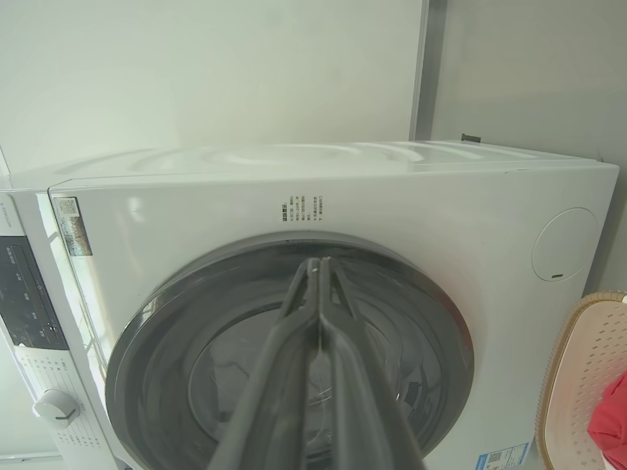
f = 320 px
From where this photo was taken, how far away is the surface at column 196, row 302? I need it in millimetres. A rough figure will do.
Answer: 375 millimeters
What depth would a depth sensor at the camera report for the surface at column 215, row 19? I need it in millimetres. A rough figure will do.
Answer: 787 millimeters
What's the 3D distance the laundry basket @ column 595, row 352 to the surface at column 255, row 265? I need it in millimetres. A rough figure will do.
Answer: 428 millimeters
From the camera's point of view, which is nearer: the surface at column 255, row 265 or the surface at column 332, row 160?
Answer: the surface at column 255, row 265
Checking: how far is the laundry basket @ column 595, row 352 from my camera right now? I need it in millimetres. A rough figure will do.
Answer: 359 millimeters
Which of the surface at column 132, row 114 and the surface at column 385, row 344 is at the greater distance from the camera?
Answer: the surface at column 132, row 114
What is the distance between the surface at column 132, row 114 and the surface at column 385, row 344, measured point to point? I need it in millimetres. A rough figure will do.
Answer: 807 millimeters
